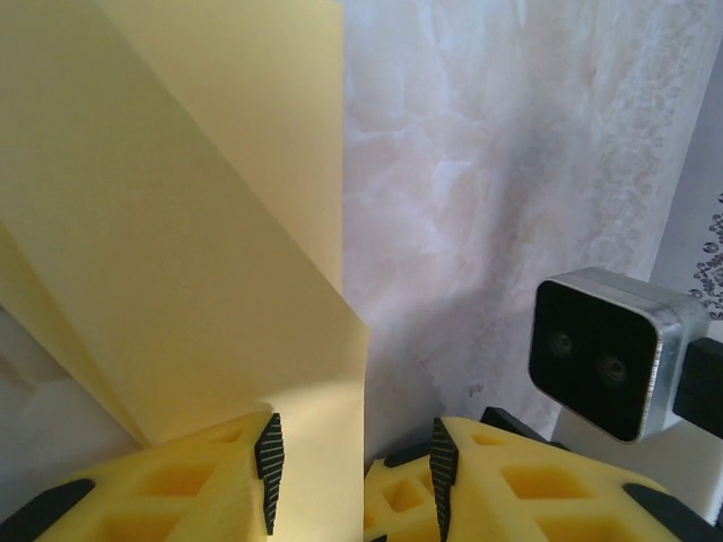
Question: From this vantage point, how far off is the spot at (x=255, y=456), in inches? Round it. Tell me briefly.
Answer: Measured from the camera, the spot at (x=255, y=456) is 3 inches away.

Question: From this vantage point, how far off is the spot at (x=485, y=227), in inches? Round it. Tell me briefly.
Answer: Measured from the camera, the spot at (x=485, y=227) is 6 inches away.

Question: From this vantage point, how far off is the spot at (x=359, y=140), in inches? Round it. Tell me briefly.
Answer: Measured from the camera, the spot at (x=359, y=140) is 4 inches away.

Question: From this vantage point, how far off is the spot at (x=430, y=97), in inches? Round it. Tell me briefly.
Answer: Measured from the camera, the spot at (x=430, y=97) is 5 inches away.

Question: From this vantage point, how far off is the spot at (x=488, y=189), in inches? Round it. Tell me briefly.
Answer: Measured from the camera, the spot at (x=488, y=189) is 6 inches away.

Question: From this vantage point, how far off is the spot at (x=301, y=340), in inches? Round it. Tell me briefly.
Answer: Measured from the camera, the spot at (x=301, y=340) is 4 inches away.

